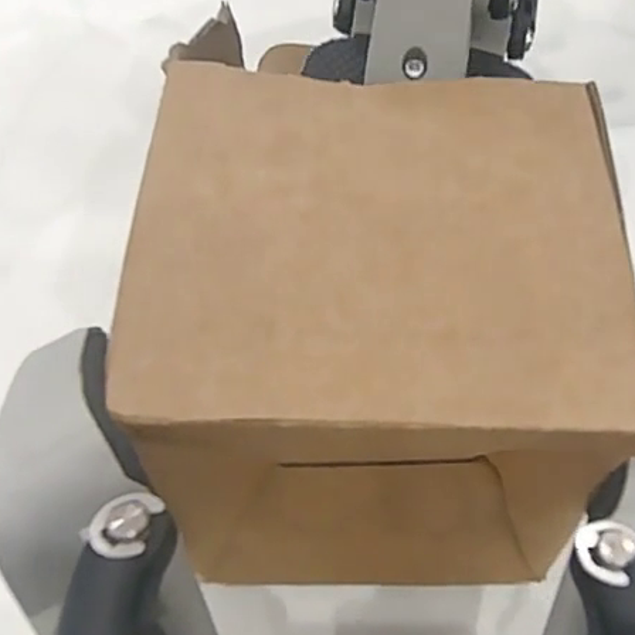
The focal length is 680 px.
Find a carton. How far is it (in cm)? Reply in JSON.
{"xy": [381, 261], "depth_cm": 10.1}
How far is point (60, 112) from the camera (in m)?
0.237
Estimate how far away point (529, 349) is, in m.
0.095
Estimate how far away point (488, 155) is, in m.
0.116
